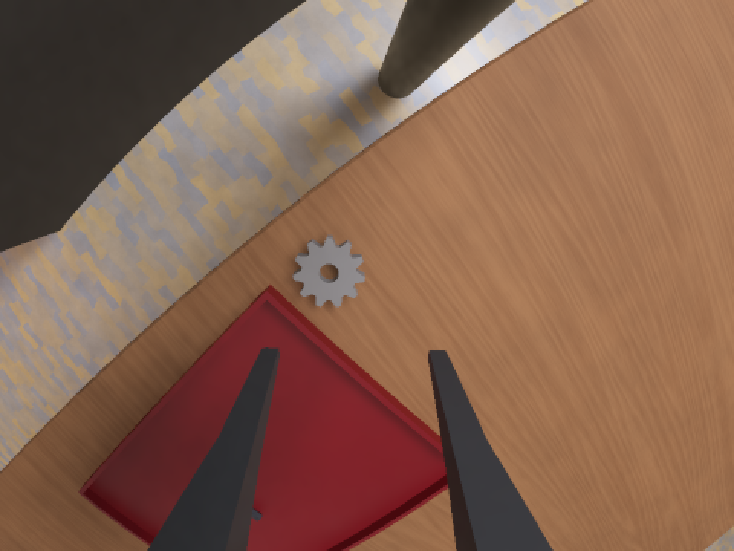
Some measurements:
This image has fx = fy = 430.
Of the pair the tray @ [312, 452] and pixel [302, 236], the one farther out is the tray @ [312, 452].
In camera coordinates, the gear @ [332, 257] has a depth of 263 mm.
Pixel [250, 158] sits 938 mm from the camera.
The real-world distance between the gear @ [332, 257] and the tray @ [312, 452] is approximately 155 mm.
